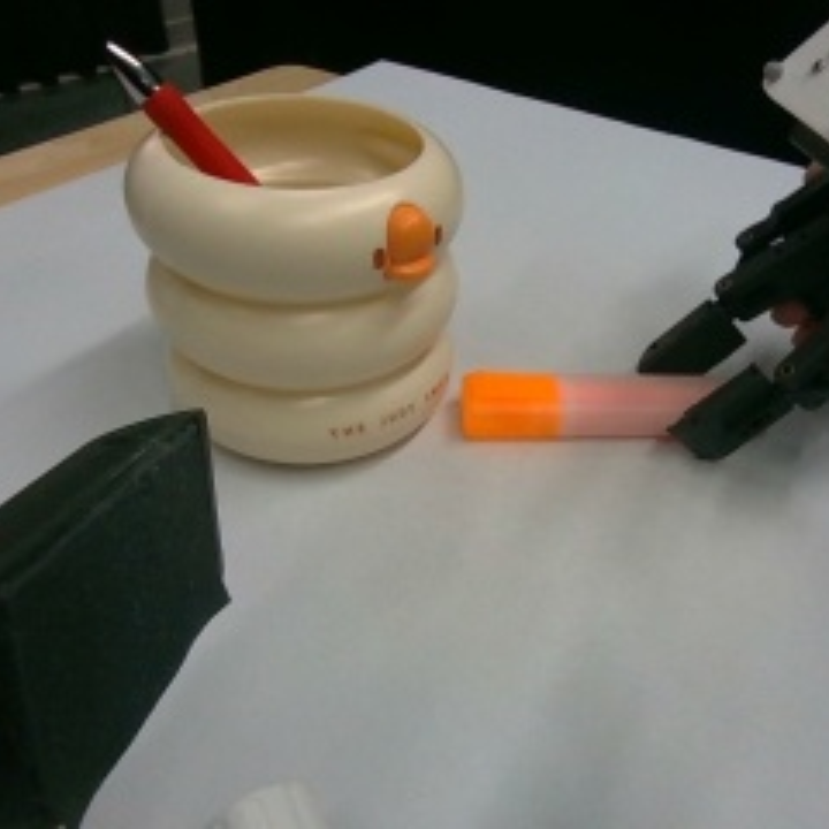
> Reading the image from its top edge downward, does the orange-capped pink highlighter at column 516, row 405 come after the red pen at column 157, row 94?
Yes
> If you were moving the red pen at column 157, row 94 instead, would you move it right or left, as the camera sees it, to put it dead centre?
Right
> If crop_x is updated from the orange-capped pink highlighter at column 516, row 405's center x to the red pen at column 157, row 94's center x, does the crop move toward the left or right?
Left
